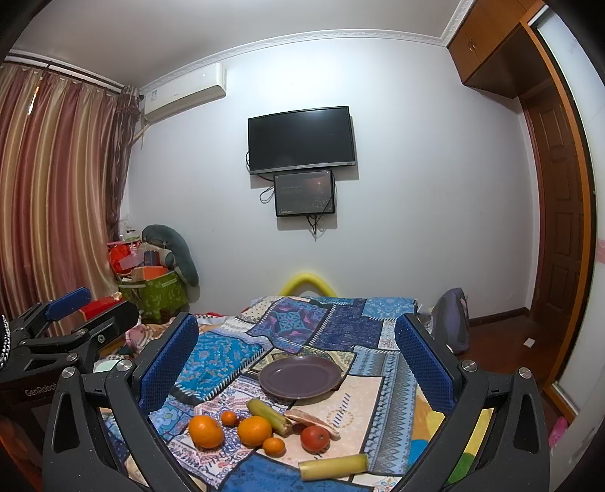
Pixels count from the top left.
Question: which one closer to camera, point (371, 90) or point (185, 282)?
Options: point (371, 90) | point (185, 282)
Answer: point (371, 90)

Question: How far away does point (94, 264) sit from the point where this was shot?
Options: 1.29 metres | 2.75 metres
Answer: 1.29 metres

Question: How far back from the lens is point (318, 444)?
Options: 0.20 metres | 0.28 metres | 0.39 metres
Answer: 0.28 metres

Question: By how much does the camera's distance to point (178, 295) exceed its distance to point (386, 106)?
Options: 0.47 metres | 1.04 metres | 0.31 metres | 0.70 metres
Answer: 0.31 metres

Question: Estimate the distance between the camera and point (334, 64).
Options: 1.37 metres | 1.98 metres
Answer: 1.37 metres

Question: Compute the norm of the vector from point (185, 282) to point (386, 106).
Options: 2.05 metres | 1.33 metres
Answer: 2.05 metres

Question: How far from point (371, 90) is point (318, 444)?
Options: 3.96 metres | 2.75 metres | 1.33 metres | 1.91 metres
Answer: 1.91 metres

